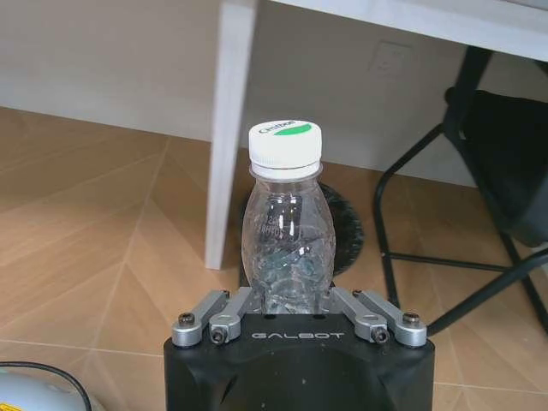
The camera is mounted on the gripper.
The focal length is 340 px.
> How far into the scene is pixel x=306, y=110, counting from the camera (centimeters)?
Roughly 104.3 centimeters from the viewpoint.
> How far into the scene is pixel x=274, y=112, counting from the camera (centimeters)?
Roughly 104.3 centimeters from the viewpoint.
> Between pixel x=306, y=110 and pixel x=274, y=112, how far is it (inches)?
Looks like 3.9 inches.
